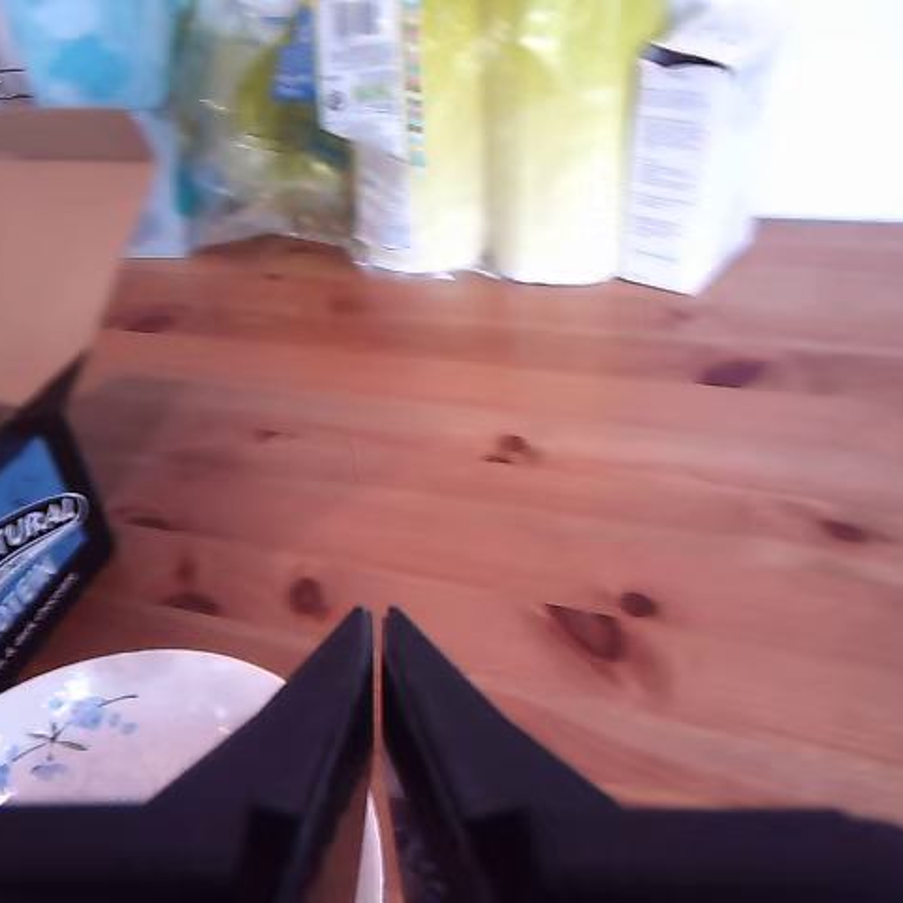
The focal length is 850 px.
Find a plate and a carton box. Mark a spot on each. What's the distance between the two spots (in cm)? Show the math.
Plate: pixel (100, 728), depth ≈ 33.7 cm
Carton box: pixel (691, 221), depth ≈ 55.3 cm
Difference in the image plane ≈ 40.9 cm
Depth difference = 55.3 - 33.7 = 21.6 cm
Total distance = sqrt(difference in the image plane^2 + depth difference^2) = sqrt(40.9^2 + 21.6^2) = 46.3 cm
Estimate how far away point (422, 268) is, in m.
0.649
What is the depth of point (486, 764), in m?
0.085
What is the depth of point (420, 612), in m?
0.386
